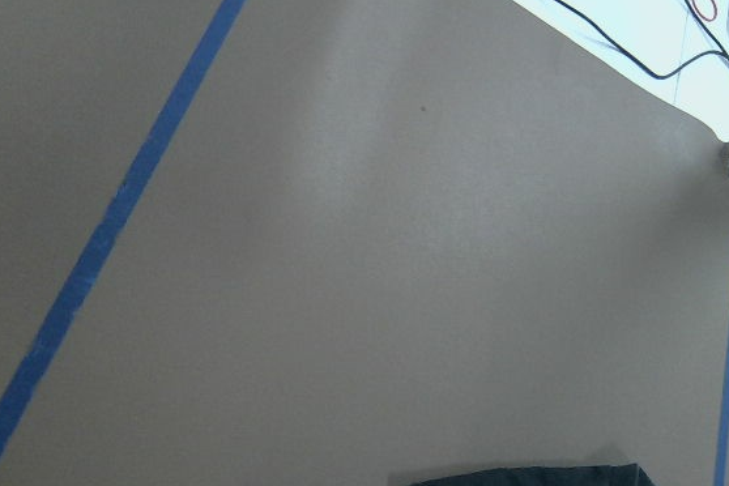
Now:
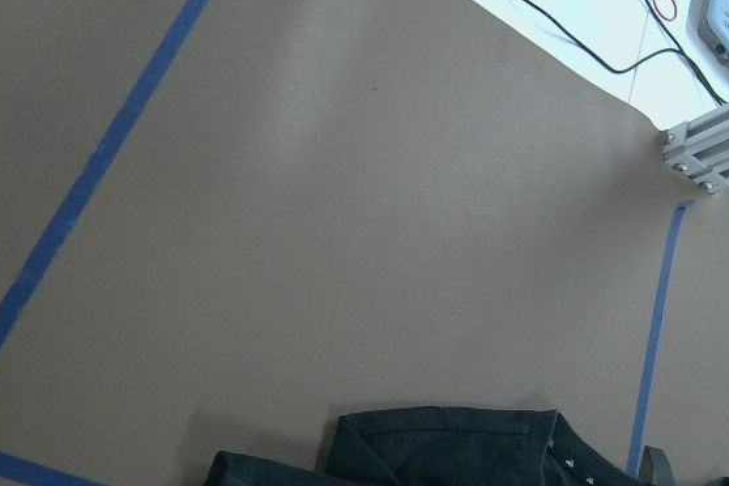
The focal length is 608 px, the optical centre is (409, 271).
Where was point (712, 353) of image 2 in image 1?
out of view
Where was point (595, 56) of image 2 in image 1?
[636, 61]
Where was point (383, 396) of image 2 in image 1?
[447, 460]
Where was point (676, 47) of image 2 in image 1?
[718, 49]
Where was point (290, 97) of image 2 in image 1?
[331, 122]
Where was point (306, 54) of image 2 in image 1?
[346, 72]
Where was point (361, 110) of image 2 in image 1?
[408, 133]
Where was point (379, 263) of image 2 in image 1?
[436, 306]
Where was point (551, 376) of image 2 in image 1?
[627, 425]
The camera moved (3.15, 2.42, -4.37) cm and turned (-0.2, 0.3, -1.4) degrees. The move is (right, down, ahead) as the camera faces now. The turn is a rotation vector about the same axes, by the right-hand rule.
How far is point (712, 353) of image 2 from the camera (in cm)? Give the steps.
Match in image 1: out of view, so can't triangulate
Estimated depth ≈ 50.0 cm
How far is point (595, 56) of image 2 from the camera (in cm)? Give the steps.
Match in image 1: (636, 61)
Lens distortion: small
Without the rotation = (636, 61) rotated by (0.2, -0.3, 1.4) degrees = (638, 65)
Shift in x = 638 - 595 = 43 px
Pixels from centre = 638 - 409 = 229 px
Depth = (focal length * move right - pixels from centre * move ahead) / shift = (608 * 3.15 - 229 * (-4.37)) / 43 = (1915.2 - (-1000.73)) / 43 = 2915.93 / 43 = 67.8 cm
